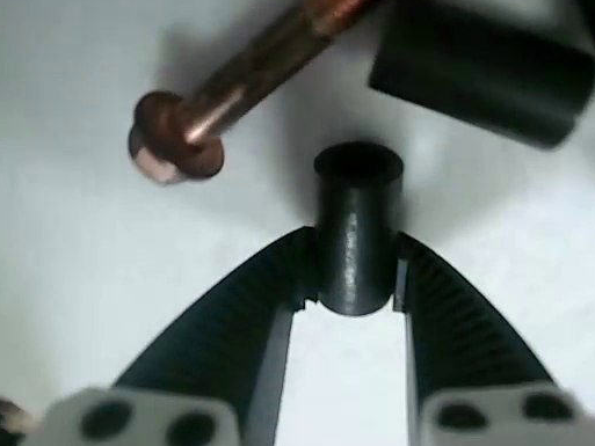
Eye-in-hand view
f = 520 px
**The small black tubular sleeve — how wide is it in reality? (in cm)**
1.7

